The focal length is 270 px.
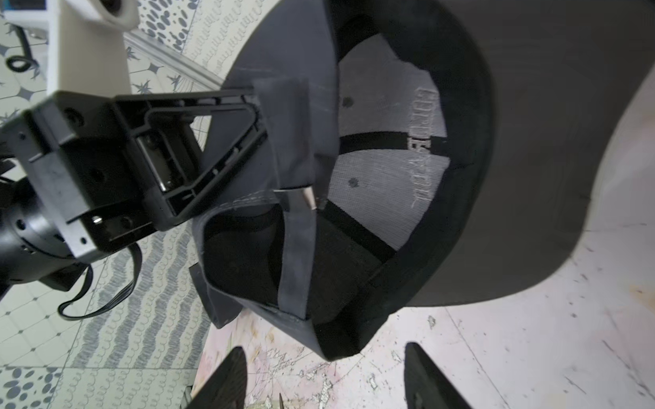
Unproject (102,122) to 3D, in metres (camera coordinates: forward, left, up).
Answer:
(0.121, 0.104, 0.035)

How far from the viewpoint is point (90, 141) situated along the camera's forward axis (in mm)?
116

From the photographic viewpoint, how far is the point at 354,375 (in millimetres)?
291

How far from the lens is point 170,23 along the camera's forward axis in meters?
0.568

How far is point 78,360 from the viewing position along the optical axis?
21.53 inches

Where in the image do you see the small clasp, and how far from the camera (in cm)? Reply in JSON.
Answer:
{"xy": [309, 198], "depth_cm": 12.9}

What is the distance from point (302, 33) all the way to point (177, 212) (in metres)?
0.102

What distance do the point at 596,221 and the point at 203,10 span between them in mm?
649

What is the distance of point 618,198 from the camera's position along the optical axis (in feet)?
0.586

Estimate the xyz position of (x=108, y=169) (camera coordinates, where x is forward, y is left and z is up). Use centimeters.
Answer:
(12.2, 10.3, 1.5)

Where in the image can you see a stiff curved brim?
(541, 140)

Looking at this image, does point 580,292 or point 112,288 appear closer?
point 580,292

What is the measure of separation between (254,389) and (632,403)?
1.448 ft

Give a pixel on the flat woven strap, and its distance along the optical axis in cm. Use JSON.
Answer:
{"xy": [295, 255], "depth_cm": 14.3}

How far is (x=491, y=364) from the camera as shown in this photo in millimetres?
202

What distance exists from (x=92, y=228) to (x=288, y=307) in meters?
0.096

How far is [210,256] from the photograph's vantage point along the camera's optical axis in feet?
0.513

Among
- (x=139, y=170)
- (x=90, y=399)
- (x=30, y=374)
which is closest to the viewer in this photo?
(x=139, y=170)

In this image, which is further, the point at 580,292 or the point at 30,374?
the point at 30,374

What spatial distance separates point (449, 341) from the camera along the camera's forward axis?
0.229 meters
